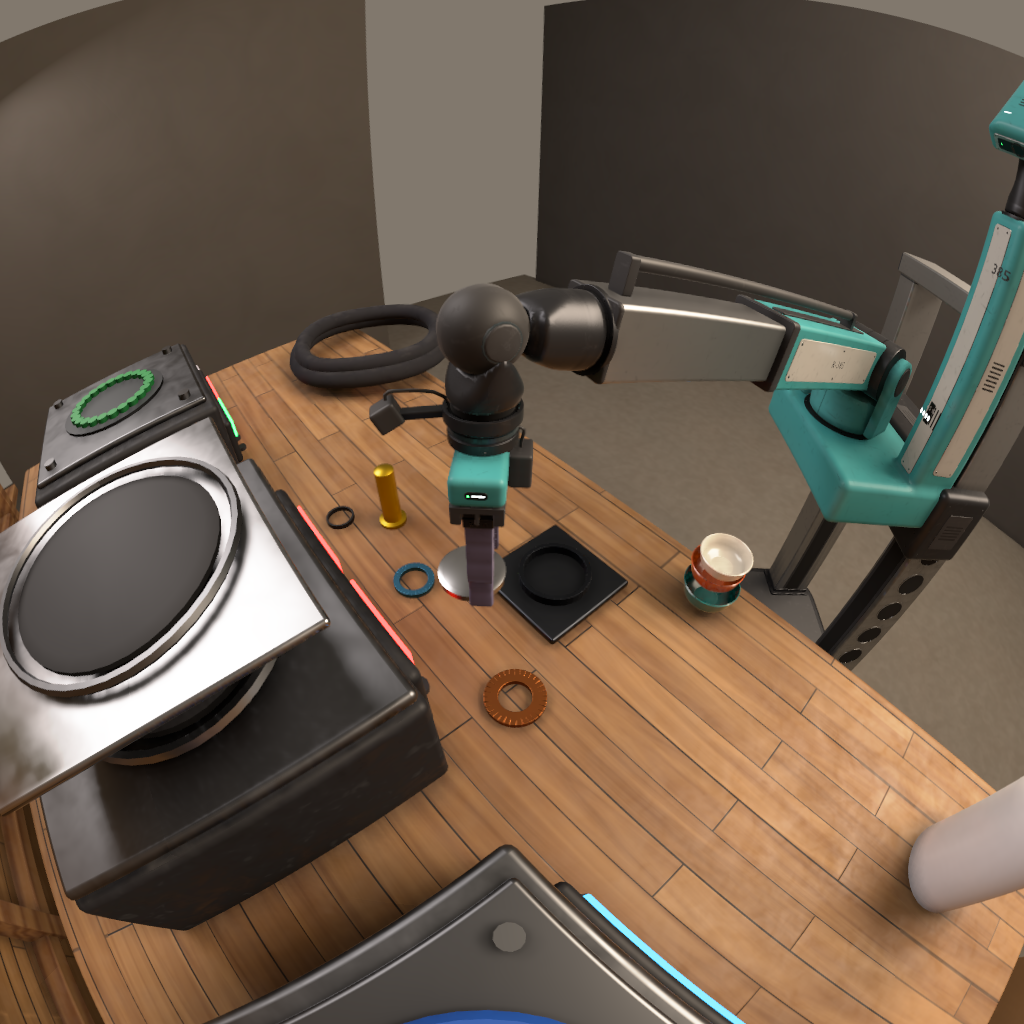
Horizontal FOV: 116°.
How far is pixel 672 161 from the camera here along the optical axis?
2667mm

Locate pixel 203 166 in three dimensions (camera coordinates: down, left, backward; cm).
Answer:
(-164.2, 146.6, -169.6)

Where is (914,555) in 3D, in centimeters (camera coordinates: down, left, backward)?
(8.3, -77.1, -75.5)

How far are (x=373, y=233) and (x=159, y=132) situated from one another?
1.371 metres

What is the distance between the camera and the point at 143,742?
37.3 cm

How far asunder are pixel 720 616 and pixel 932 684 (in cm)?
149.6

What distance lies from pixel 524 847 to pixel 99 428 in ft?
3.449

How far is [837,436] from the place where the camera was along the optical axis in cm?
77.7

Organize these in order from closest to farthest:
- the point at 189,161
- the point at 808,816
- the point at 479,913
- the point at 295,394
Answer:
the point at 479,913 → the point at 808,816 → the point at 295,394 → the point at 189,161

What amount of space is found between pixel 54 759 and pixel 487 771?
50.8 centimetres

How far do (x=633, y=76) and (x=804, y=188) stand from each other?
1.421m

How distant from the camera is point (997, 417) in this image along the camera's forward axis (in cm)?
56.0

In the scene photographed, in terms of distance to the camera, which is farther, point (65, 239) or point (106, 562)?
point (65, 239)

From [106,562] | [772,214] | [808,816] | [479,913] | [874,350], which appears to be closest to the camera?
[479,913]

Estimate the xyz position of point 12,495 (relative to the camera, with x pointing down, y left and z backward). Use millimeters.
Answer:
(-81, 2460, -1628)

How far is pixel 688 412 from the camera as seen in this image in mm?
2651

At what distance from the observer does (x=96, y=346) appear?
181.0 cm

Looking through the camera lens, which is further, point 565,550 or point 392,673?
point 565,550

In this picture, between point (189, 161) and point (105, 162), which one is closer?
point (105, 162)

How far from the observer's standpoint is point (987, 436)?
1.929 ft

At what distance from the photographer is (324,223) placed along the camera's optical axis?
2314 mm

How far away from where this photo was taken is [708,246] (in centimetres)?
283.4

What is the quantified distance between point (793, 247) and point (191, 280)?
130.77 inches
